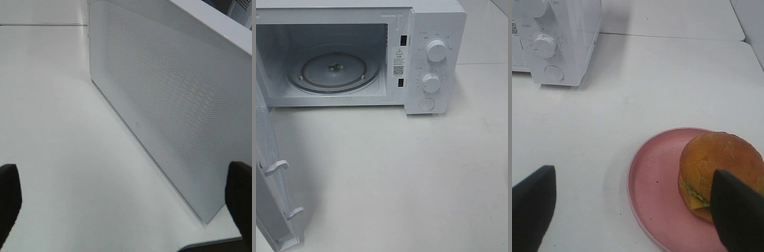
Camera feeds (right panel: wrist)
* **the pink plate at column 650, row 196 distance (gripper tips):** 26.8 cm
